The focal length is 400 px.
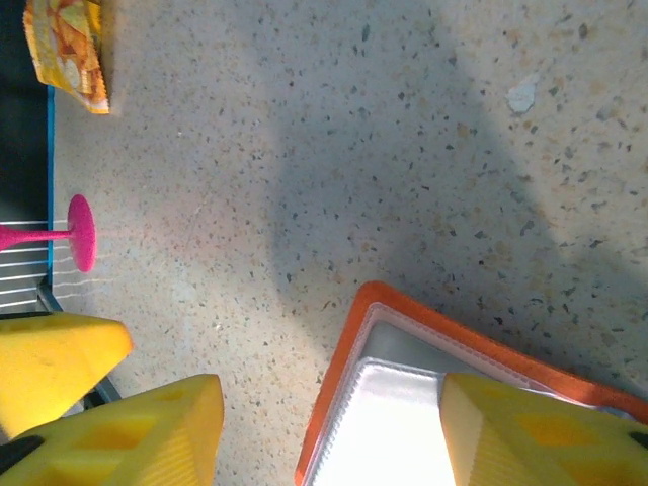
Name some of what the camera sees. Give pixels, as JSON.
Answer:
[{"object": "card holder", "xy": [349, 374]}]

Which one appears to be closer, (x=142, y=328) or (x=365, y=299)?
(x=365, y=299)

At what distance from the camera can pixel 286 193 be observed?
0.592ft

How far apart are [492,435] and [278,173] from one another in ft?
0.47

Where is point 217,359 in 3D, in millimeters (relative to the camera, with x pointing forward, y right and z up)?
(232, -64, -66)

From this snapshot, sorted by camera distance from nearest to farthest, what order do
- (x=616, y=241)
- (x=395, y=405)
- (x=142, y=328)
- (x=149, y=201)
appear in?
(x=616, y=241)
(x=395, y=405)
(x=149, y=201)
(x=142, y=328)

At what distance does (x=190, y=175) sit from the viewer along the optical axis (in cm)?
23.5

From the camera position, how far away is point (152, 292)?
0.932 ft

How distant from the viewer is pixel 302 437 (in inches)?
7.32

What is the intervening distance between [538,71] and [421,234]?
0.06m

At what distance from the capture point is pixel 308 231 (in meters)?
0.17

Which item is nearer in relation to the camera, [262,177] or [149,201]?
[262,177]

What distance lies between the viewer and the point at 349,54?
0.493ft

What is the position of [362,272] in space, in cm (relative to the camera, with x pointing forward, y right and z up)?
(15.5, 1.5, -1.0)

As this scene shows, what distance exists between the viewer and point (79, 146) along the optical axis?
14.34 inches

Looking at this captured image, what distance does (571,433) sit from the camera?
6.8 cm

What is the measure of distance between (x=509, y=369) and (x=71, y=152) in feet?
1.39

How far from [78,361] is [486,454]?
0.556 ft
